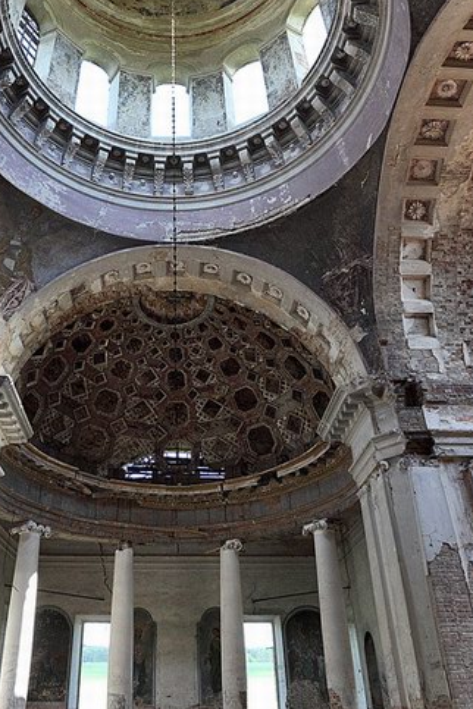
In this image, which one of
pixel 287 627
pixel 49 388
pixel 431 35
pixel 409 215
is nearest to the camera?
pixel 431 35

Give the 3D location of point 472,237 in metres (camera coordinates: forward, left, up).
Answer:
(11.60, -4.07, 2.08)

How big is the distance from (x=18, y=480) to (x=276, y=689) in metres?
9.05

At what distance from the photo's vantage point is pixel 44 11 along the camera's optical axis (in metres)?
13.6

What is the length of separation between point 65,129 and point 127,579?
10.4 m

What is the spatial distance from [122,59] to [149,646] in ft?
51.3

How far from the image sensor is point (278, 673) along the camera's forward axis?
18132 millimetres

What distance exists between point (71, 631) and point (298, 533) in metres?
7.11

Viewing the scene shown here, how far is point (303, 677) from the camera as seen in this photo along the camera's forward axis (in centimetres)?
1801

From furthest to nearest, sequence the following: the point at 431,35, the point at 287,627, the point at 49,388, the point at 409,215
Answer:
the point at 287,627 > the point at 49,388 > the point at 409,215 > the point at 431,35

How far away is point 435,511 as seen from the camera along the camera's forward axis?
32.5 feet

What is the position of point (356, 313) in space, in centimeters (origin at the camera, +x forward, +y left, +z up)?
(1140, -204, 74)

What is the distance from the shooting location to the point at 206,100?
14768 mm

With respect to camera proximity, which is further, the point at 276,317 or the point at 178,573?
the point at 178,573

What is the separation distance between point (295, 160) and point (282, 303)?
103 inches

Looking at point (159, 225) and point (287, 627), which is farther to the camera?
point (287, 627)

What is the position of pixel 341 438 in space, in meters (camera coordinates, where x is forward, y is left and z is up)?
(12.16, -1.89, -1.51)

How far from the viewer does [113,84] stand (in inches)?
571

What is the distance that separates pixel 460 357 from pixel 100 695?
44.1 ft

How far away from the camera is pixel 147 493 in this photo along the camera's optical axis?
16.6 metres

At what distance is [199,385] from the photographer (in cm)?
1681

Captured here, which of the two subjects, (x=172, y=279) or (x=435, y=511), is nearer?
(x=435, y=511)

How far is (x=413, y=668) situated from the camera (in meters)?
9.32
